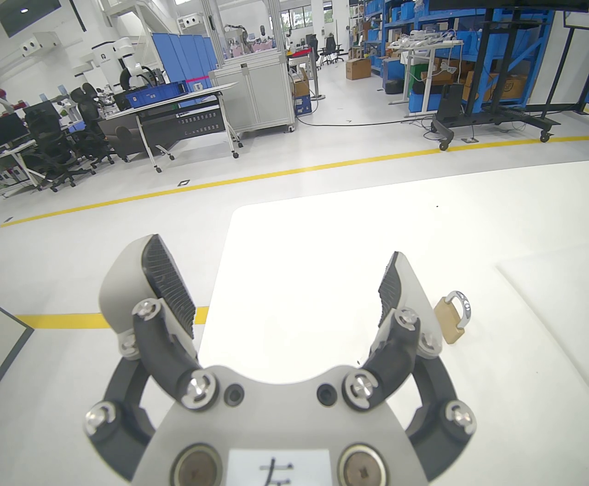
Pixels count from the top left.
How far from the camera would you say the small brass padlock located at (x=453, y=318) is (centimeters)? about 24.2 cm
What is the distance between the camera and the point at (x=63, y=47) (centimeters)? about 413.0 cm
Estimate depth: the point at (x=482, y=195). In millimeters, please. about 414 mm
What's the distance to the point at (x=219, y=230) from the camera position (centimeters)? about 171.4 cm
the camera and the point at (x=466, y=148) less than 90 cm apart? no
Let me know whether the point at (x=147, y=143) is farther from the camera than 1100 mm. yes
